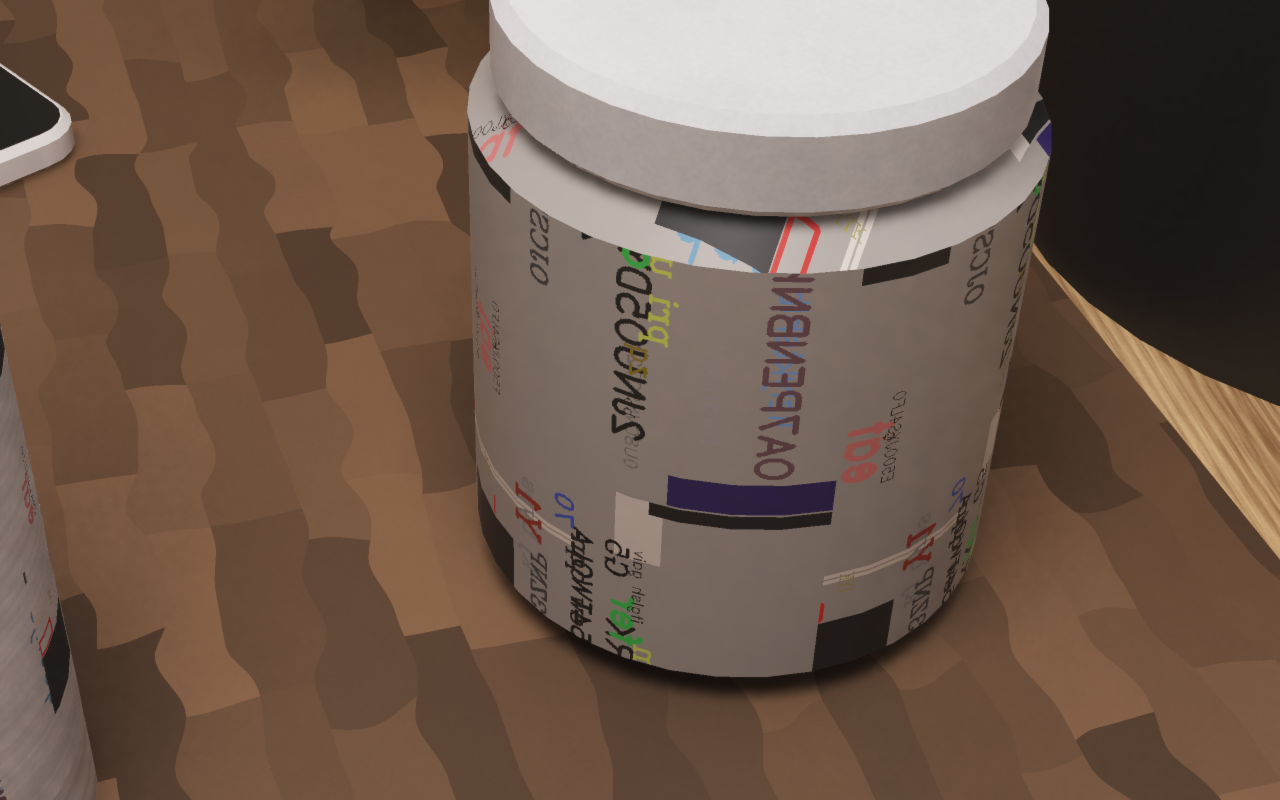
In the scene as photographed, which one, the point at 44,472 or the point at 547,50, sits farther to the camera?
the point at 44,472

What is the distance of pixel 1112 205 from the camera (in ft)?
1.205

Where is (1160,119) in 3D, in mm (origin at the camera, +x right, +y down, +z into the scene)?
(93, -50, 349)

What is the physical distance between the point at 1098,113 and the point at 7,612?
0.721ft

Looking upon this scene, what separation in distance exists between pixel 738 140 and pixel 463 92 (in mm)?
207

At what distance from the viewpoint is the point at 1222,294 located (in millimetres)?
355

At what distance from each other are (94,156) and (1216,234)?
0.745ft

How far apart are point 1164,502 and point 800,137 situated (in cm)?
13.1

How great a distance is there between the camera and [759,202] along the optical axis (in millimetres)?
244

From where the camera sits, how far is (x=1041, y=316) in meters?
0.378

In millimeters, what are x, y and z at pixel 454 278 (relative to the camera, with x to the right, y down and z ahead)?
(-36, -24, 381)

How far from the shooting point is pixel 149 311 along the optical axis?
1.212 feet

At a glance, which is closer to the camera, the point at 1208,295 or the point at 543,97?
the point at 543,97

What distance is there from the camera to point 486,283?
0.280 m

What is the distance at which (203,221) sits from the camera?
0.393 metres

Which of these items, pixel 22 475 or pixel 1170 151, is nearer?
pixel 22 475

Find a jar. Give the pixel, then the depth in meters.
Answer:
(747,312), 0.251 meters

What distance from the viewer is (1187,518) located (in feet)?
1.096
